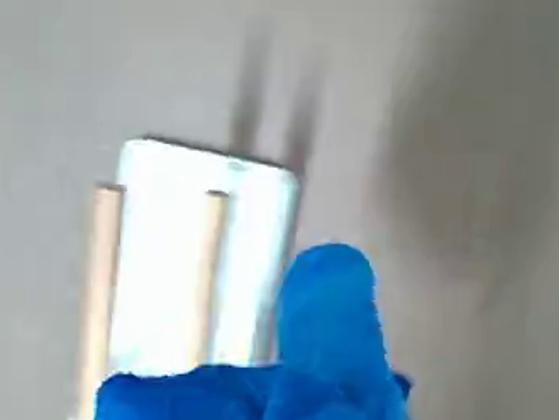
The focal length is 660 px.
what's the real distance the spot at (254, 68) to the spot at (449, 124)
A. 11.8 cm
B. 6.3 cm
A
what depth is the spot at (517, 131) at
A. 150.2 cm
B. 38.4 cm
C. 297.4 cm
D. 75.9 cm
B
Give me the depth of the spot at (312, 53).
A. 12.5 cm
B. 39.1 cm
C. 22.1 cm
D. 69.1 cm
B
